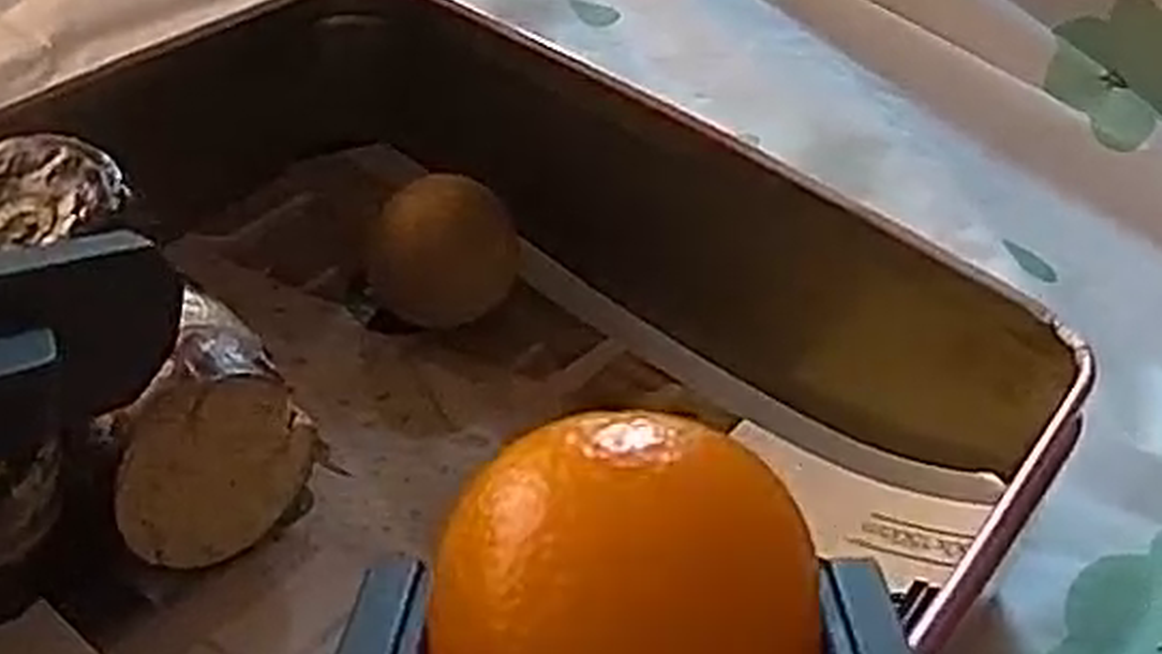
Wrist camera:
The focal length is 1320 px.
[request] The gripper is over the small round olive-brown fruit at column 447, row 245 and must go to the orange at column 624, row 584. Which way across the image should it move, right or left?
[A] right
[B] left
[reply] [A] right
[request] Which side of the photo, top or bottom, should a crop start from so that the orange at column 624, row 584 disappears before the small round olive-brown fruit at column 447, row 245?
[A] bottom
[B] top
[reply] [A] bottom
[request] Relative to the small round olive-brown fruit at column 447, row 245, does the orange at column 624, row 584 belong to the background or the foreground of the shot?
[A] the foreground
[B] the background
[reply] [A] the foreground
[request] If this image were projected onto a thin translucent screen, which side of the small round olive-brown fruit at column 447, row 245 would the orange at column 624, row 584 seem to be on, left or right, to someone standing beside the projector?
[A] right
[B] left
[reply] [A] right
